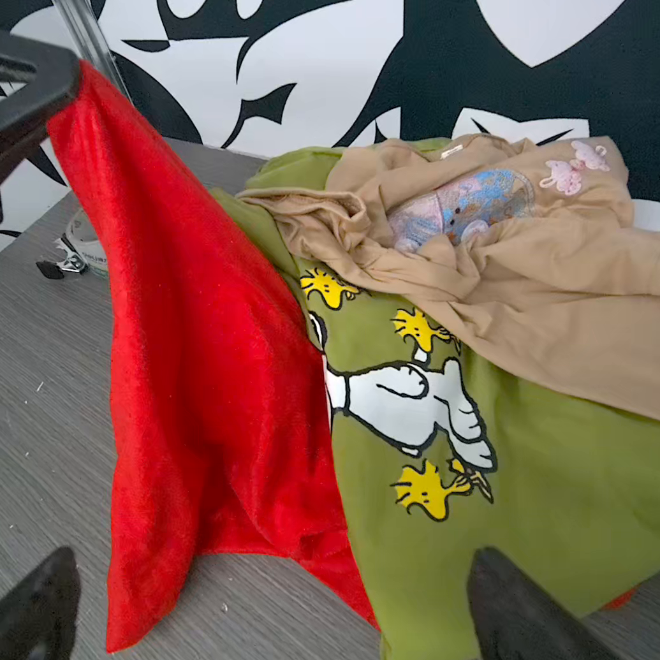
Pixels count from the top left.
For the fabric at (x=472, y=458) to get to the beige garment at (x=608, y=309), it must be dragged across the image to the right.
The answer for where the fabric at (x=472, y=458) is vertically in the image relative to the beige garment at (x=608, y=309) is down.
